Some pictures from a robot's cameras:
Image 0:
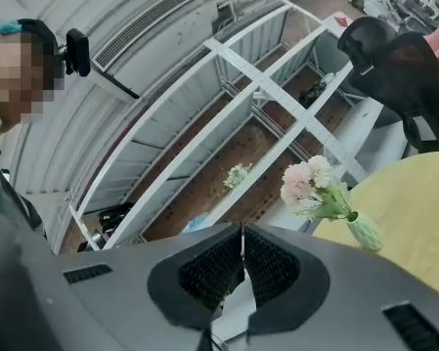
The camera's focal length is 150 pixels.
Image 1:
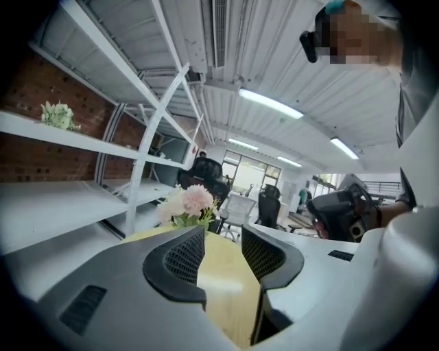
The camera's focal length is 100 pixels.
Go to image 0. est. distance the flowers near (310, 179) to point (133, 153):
136 cm
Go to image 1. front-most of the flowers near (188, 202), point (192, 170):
The flowers near (188, 202)
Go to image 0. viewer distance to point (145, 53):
112 cm
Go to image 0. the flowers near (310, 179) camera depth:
25 cm
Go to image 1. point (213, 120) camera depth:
339 cm
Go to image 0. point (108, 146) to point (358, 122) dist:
279 cm
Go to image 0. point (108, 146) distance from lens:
175 cm
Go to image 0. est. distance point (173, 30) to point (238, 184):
162 cm
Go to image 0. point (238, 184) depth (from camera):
100 cm
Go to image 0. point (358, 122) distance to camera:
86 cm
